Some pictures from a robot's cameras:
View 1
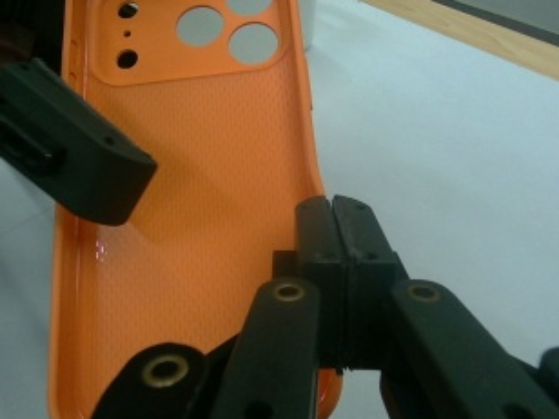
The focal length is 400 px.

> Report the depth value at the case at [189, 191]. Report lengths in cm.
That's 11 centimeters.
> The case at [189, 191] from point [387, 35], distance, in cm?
~38 centimeters
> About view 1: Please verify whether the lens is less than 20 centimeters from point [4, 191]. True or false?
false
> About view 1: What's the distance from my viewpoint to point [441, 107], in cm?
Close to 34 centimeters.
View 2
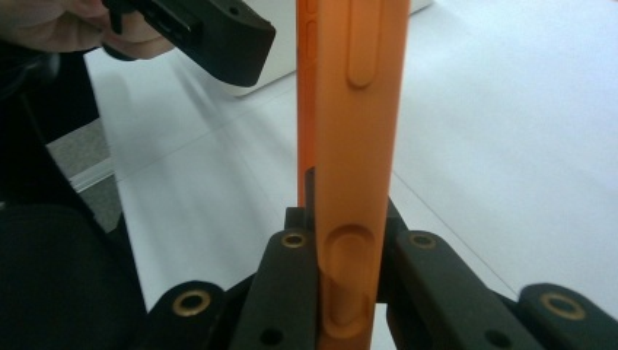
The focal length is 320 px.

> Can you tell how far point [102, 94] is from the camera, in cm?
37 centimeters or so.
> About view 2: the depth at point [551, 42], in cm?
Maybe 30 centimeters.
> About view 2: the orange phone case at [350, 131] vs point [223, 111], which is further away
point [223, 111]
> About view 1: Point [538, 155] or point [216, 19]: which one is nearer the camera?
Point [216, 19] is in front.
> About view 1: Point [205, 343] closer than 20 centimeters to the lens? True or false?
true
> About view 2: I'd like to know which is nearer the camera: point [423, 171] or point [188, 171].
Point [423, 171], it seems.
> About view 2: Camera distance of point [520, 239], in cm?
The camera is 20 centimeters from point [520, 239].
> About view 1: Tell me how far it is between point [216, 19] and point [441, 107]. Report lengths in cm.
They're about 26 centimeters apart.
